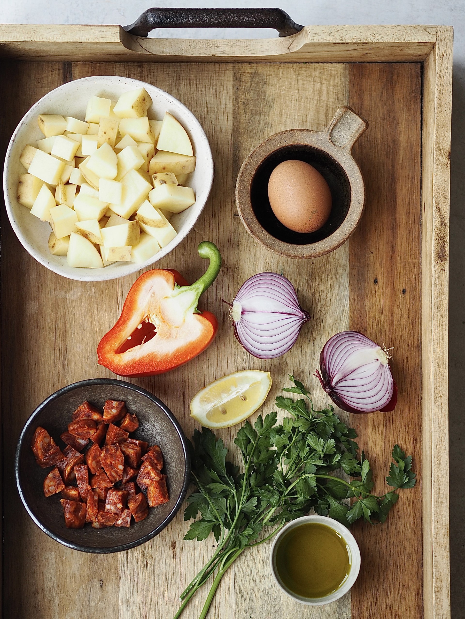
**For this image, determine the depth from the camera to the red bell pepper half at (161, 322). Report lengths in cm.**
Seen from the camera, the red bell pepper half at (161, 322) lies at a depth of 58.8 cm.

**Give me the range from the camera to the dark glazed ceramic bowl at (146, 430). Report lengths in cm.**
From where the picture was taken, the dark glazed ceramic bowl at (146, 430) is about 60.8 cm away.

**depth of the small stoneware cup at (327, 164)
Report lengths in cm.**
Along the camera's viewing axis, the small stoneware cup at (327, 164) is 59.1 cm out.

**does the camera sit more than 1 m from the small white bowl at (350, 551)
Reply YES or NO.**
NO

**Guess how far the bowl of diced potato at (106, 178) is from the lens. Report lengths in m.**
Looking through the camera, the bowl of diced potato at (106, 178) is about 0.575 m away.

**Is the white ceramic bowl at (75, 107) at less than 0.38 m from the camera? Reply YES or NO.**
NO

